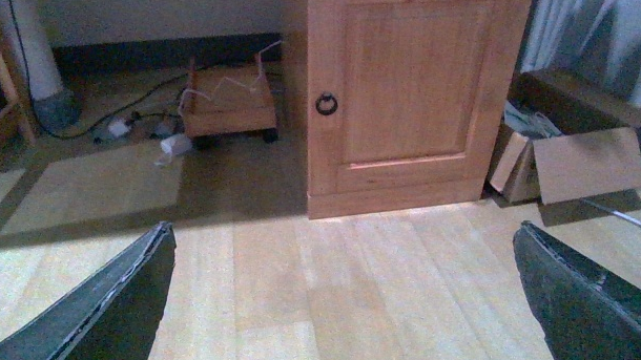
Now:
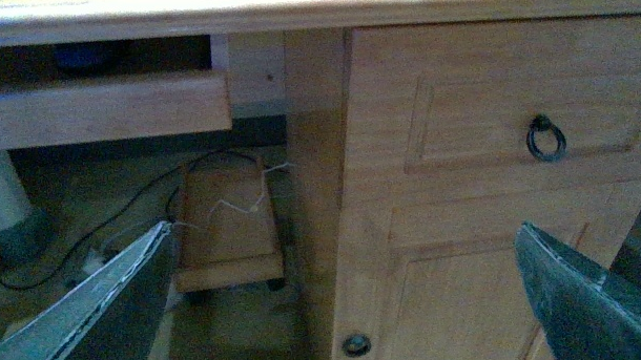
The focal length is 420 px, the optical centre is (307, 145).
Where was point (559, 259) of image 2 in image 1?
on the gripper
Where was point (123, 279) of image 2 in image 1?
on the gripper
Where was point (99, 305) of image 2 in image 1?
on the gripper
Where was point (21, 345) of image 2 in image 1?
on the gripper
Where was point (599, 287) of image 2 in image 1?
on the gripper
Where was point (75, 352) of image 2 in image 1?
on the gripper
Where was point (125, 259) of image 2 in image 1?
on the gripper
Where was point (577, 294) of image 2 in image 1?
on the gripper
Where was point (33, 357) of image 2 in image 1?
on the gripper
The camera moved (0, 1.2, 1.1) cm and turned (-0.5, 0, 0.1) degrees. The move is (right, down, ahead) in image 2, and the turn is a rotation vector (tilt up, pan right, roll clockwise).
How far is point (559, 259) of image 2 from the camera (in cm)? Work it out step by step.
Match in image 1: it moves with the camera, so can't triangulate
Estimated depth ≈ 8.5 cm
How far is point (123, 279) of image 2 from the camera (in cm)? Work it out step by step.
Match in image 1: it moves with the camera, so can't triangulate
Estimated depth ≈ 7.8 cm
